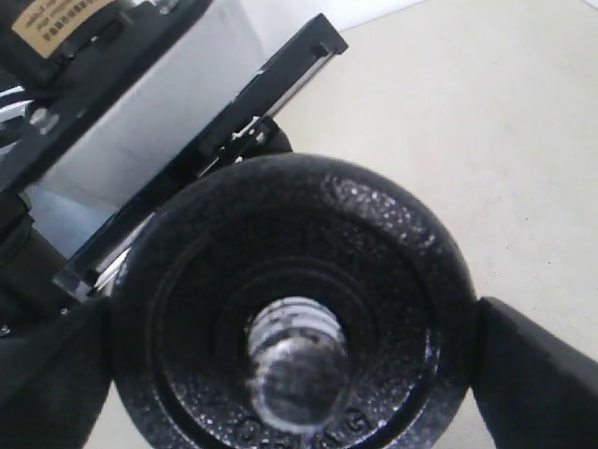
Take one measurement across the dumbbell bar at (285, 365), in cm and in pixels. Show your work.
True span: about 1.8 cm
Endpoints: (249, 364), (351, 367)
Span in pixels = sqrt((351 - 249)^2 + (367 - 364)^2) = 102 px
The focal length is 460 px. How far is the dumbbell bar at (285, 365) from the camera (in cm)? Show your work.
Distance from the camera = focal length * true span / span in pixels = 460 * 1.8 / 102 = 8.1 cm
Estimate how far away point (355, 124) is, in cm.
62.8
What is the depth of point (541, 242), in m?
0.415
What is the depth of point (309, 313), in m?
0.089
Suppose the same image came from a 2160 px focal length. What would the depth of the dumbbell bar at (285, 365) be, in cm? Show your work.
Distance from the camera = focal length * true span / span in pixels = 2160 * 1.8 / 102 = 38.1 cm
